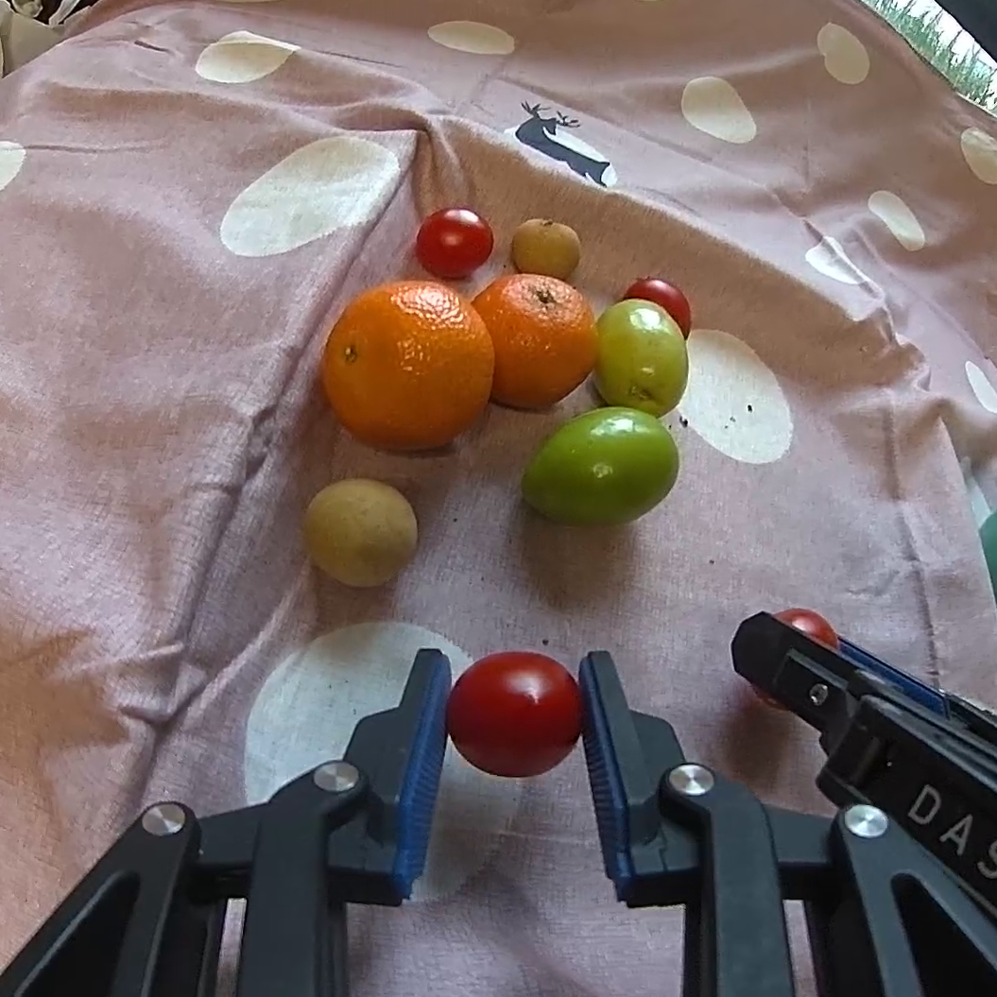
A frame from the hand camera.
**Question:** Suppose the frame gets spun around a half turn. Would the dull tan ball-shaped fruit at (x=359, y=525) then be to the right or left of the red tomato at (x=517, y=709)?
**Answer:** Right

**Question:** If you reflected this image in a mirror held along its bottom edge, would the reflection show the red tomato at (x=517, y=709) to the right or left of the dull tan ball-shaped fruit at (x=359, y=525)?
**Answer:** Right

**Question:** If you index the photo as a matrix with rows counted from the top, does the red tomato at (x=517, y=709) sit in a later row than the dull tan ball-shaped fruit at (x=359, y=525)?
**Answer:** Yes

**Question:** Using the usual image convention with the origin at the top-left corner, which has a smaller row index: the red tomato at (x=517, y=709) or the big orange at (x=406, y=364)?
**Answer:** The big orange

